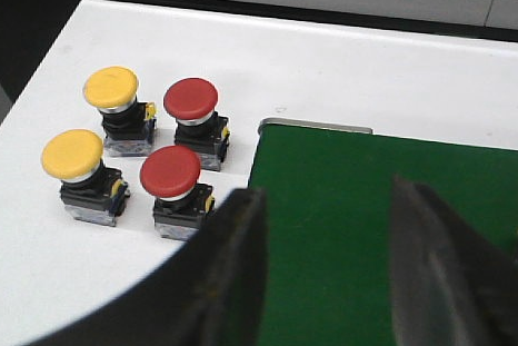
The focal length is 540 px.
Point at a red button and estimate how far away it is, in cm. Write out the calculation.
Pixel: (171, 169)
Opposite edges: (140, 171), (199, 171)
Apparent size = 199 - 140 = 59 px
Actual size ≈ 3.7 cm
Distance from the camera = focal length · actual size / apparent size = 540 · 3.7 / 59 = 33.9 cm
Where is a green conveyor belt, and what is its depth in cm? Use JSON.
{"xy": [325, 179], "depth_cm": 35.2}
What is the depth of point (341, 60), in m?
0.516
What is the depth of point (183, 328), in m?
0.065
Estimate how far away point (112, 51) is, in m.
0.520
